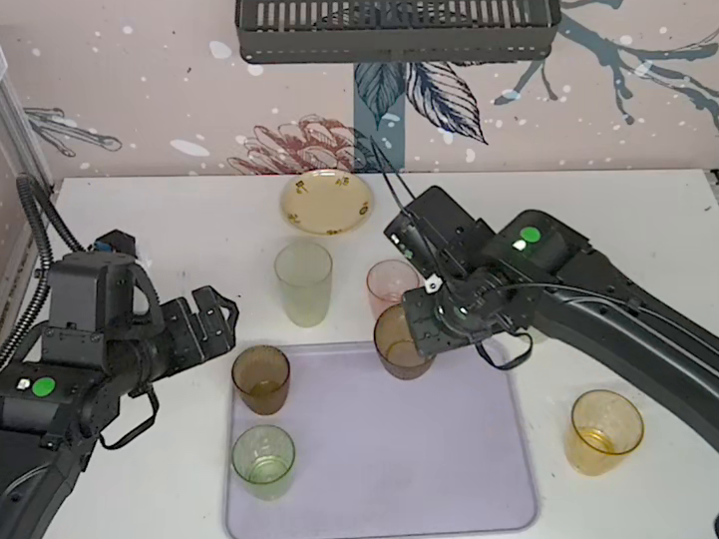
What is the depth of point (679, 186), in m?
1.21
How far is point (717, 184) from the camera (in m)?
1.25
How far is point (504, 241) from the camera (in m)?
0.56
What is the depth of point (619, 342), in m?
0.51
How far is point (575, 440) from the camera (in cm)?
84.8
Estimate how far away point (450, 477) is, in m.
0.89
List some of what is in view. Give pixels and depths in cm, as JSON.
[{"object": "small green ribbed cup", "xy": [262, 453], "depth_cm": 90.7}, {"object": "yellow amber cup", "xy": [602, 431], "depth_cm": 92.9}]
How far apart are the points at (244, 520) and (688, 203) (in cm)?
86.2
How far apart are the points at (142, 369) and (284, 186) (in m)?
0.63
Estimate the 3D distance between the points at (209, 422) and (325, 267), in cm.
25.4
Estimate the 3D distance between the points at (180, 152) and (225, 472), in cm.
56.8
